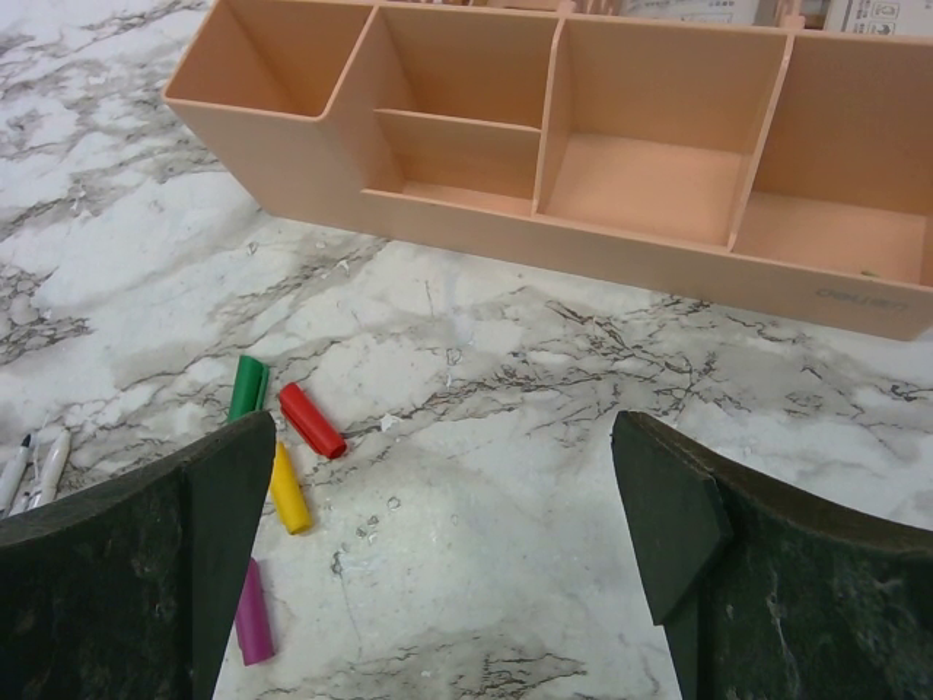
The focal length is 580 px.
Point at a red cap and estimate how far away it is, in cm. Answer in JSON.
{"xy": [302, 414], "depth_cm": 26.5}
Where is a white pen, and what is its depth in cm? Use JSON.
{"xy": [15, 470], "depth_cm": 29.3}
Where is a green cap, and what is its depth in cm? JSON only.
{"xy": [251, 390], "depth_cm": 27.8}
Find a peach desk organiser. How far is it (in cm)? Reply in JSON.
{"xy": [532, 95], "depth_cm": 25.7}
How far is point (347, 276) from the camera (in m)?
0.300
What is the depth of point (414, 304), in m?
0.286
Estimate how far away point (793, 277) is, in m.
0.218
